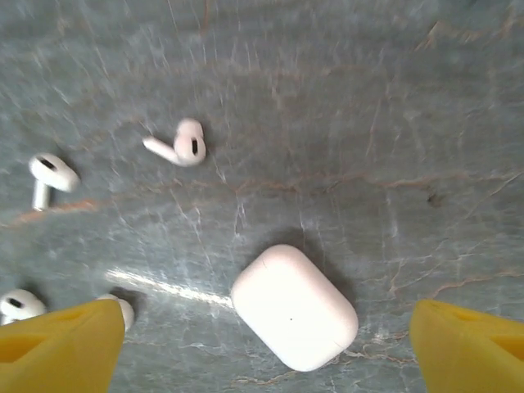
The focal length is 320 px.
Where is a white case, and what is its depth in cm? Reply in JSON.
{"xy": [282, 296], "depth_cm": 14.8}
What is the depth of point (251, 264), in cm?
15.7
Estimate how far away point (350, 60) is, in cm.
15.1
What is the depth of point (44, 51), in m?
0.172
